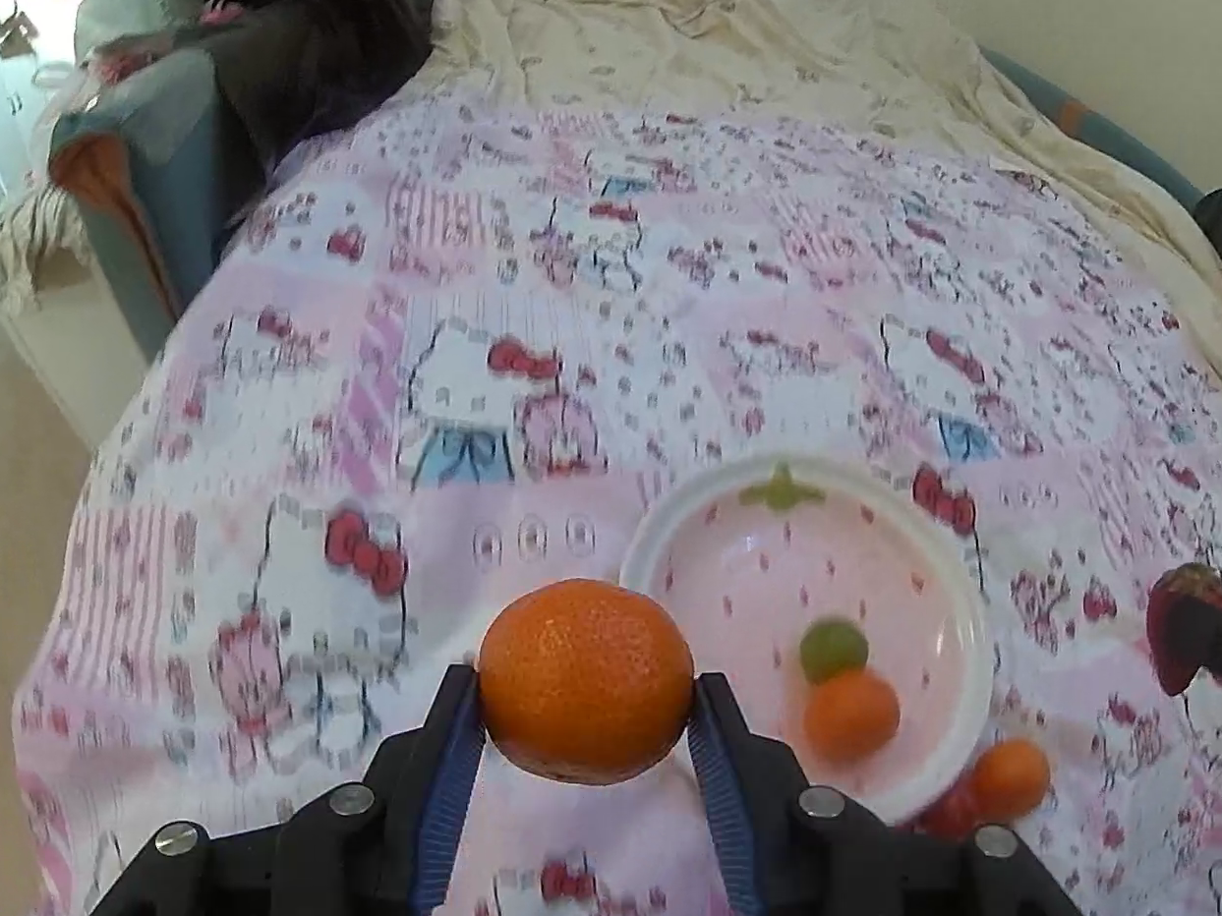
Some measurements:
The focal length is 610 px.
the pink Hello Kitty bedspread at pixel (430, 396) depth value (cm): 33
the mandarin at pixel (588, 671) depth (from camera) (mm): 103
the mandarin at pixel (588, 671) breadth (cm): 4
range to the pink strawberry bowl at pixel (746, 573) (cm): 31
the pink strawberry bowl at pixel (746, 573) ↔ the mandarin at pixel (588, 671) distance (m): 0.22
